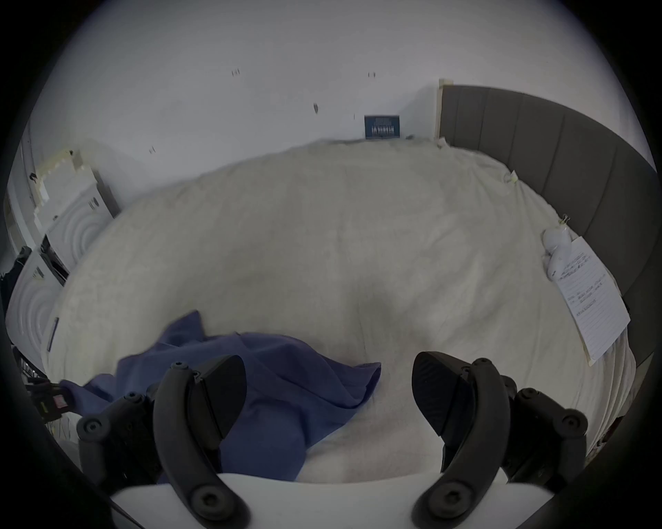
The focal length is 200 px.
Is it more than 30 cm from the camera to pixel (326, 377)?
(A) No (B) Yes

A

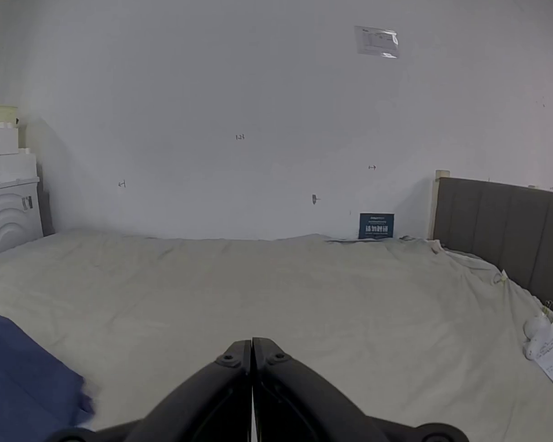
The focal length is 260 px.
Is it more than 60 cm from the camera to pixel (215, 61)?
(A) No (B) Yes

B

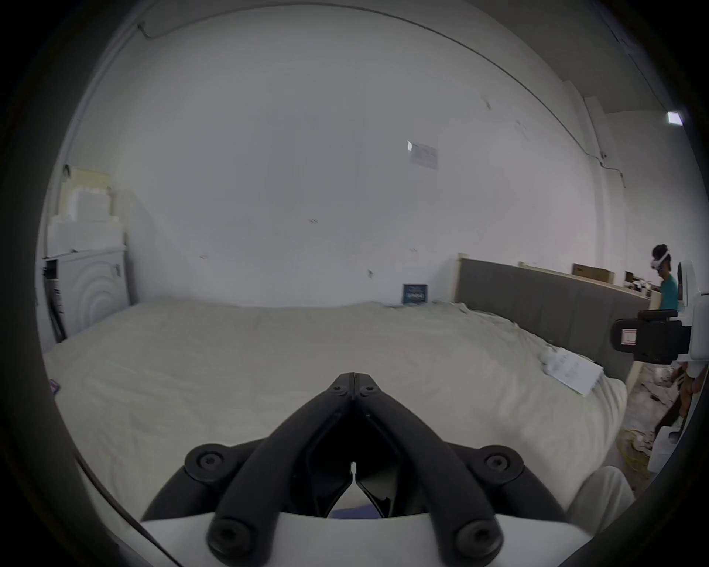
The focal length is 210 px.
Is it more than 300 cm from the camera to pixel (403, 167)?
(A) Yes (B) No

B

